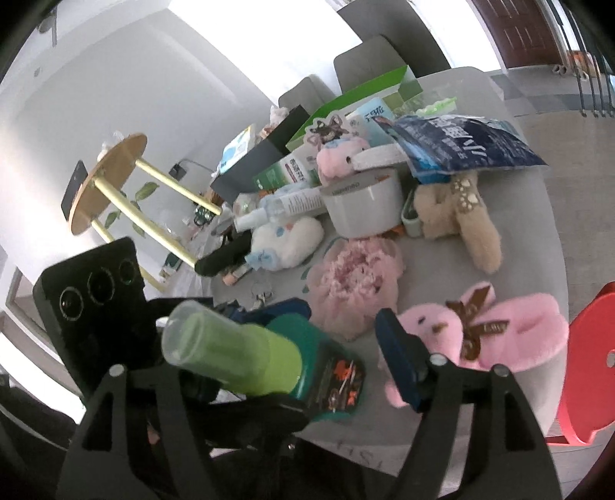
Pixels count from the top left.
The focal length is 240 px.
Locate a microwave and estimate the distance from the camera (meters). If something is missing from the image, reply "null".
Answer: null
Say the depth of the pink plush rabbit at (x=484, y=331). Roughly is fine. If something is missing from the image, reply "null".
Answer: approx. 0.10 m
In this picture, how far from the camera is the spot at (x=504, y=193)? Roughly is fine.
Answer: approx. 0.16 m
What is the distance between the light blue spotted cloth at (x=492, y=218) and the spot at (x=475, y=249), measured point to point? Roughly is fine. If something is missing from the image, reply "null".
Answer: null
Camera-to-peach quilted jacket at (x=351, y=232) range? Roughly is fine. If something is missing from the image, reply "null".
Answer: null
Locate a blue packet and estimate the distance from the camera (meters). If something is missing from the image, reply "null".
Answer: (x=461, y=142), 0.16 m
